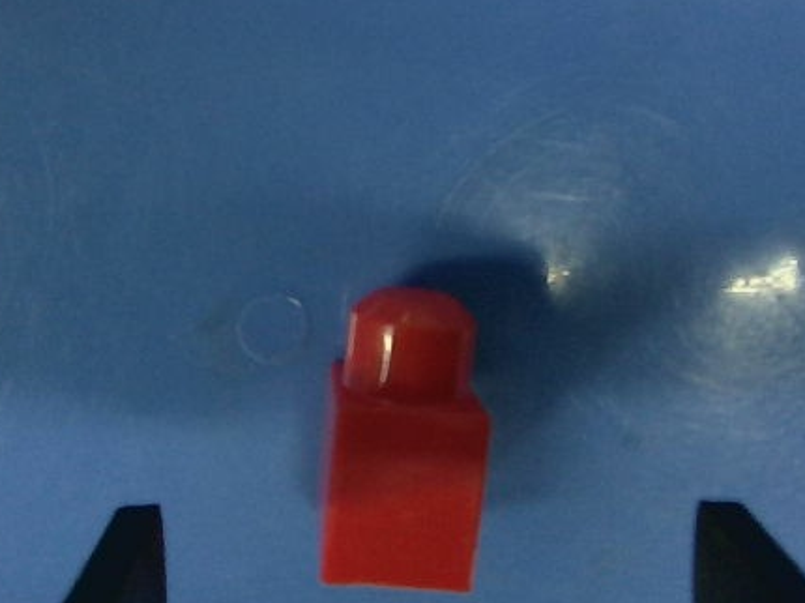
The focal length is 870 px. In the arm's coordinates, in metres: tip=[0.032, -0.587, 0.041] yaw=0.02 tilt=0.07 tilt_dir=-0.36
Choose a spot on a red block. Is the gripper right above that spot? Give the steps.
Red block: at (405, 455)
Where the gripper would land: (425, 487)
Offset right in the image ~ -0.004 m
Offset up in the image ~ 0.007 m
Image right, in the arm's axes = (cos(yaw), sin(yaw)) = (cos(0.02), sin(0.02)) = (1.000, 0.020)
Image up, in the arm's axes = (-sin(yaw), cos(yaw)) = (-0.020, 1.000)
Move = offset right * image right + offset up * image up = -0.004 * (1.000, 0.020) + 0.007 * (-0.020, 1.000) = (-0.004, 0.007) m
New position = tip + move = (0.032, -0.587) + (-0.004, 0.007) = (0.028, -0.580) m
Distance to move = sqrt((-0.004)**2 + 0.007**2) = 0.008 m
Lined up (within 0.02 m)? 0.008 < 0.02, so yes
